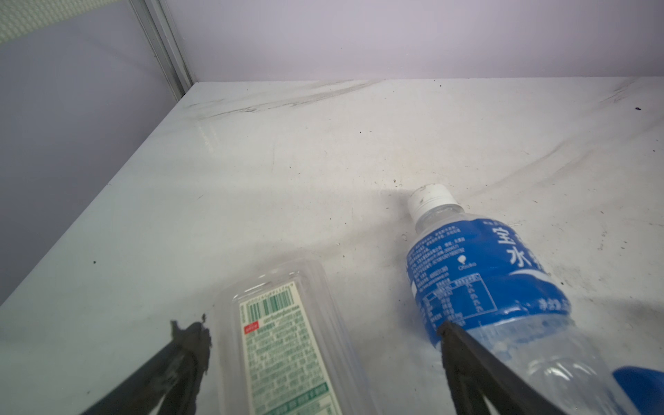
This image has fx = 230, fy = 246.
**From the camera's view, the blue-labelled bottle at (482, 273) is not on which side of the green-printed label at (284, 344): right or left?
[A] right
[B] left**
[B] left

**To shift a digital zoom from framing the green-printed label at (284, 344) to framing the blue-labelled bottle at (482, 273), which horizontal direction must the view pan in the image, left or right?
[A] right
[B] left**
[A] right

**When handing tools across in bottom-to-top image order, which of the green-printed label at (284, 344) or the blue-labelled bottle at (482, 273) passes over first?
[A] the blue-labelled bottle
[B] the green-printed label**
[B] the green-printed label

